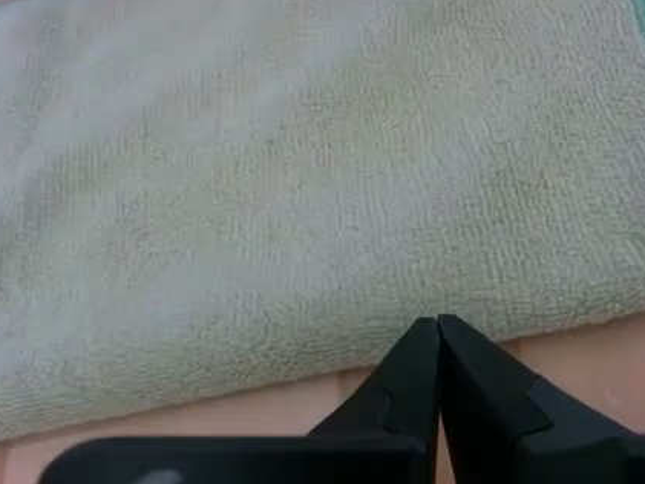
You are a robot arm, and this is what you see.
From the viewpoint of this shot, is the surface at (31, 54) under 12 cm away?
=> no
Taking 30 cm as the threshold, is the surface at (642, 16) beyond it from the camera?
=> no
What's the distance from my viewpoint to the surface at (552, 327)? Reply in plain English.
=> It's about 11.0 cm away.
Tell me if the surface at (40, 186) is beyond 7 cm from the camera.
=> yes
